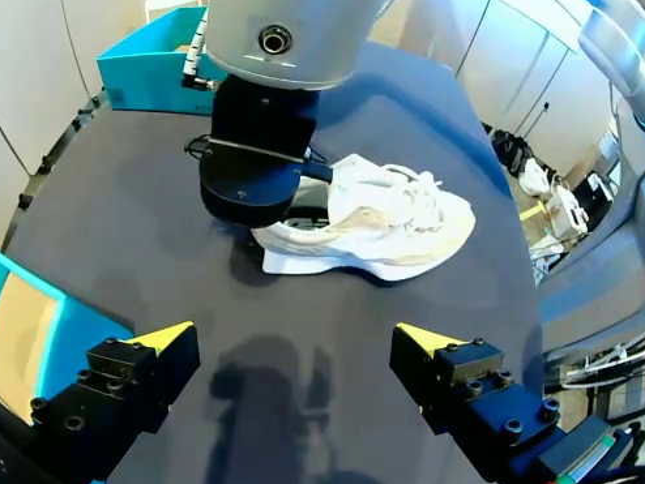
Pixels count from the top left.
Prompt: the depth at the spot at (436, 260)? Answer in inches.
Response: 12.6 inches.

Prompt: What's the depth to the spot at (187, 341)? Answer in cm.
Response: 9.5 centimetres.

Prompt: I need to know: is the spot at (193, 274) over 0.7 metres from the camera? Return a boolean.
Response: False

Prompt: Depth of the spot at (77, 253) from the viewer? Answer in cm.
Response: 28.4 centimetres.

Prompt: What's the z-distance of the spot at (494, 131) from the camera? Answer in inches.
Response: 78.4 inches.

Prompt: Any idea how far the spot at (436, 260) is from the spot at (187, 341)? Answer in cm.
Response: 29.7 centimetres.

